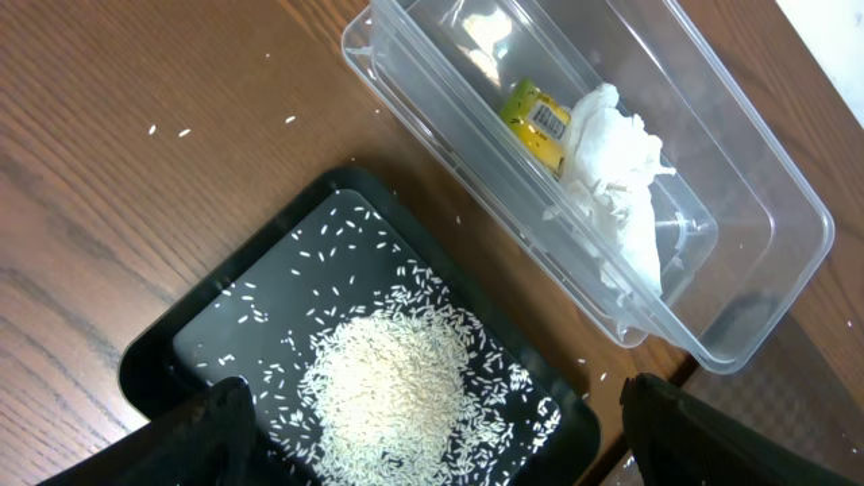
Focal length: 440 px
Which way is the black tray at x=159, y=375 from the fingertips, left or right, and how far in inches?
Answer:
Best guess: 6.7 inches left.
What's the along-axis gap between the gripper tips and the black tray in inches?
Answer:
Approx. 5.3 inches.
